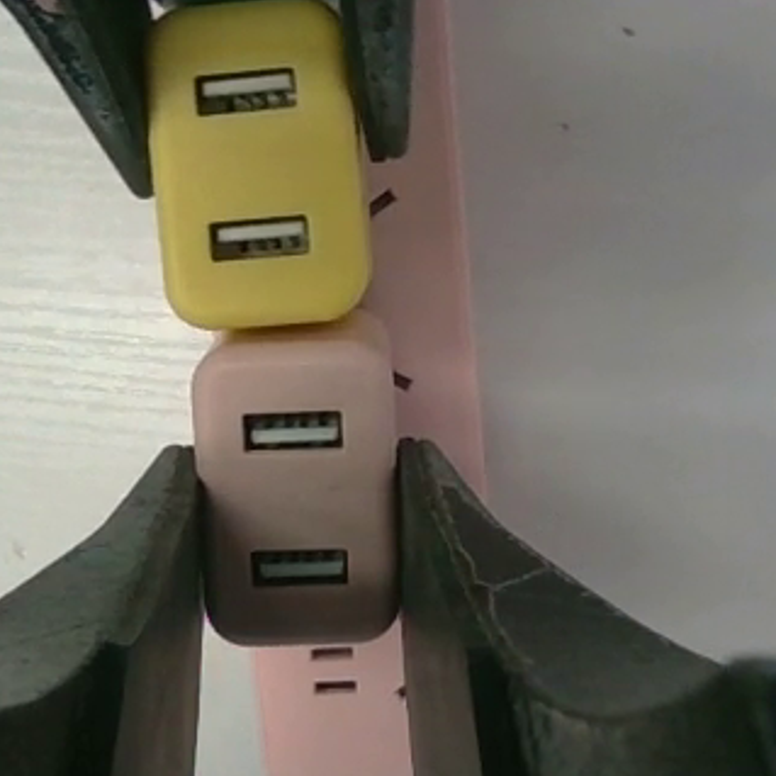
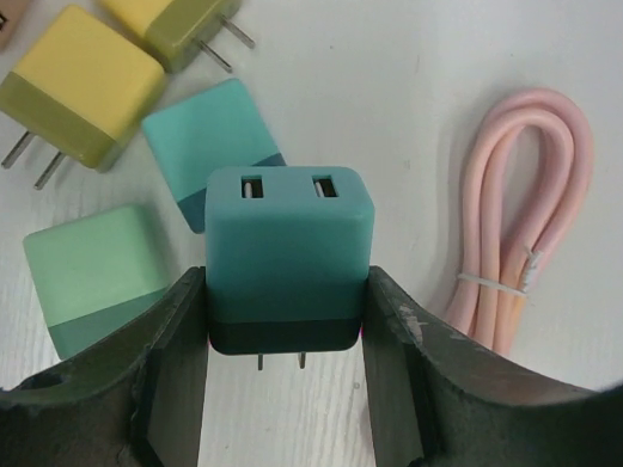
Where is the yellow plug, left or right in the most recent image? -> left
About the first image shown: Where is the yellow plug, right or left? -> left
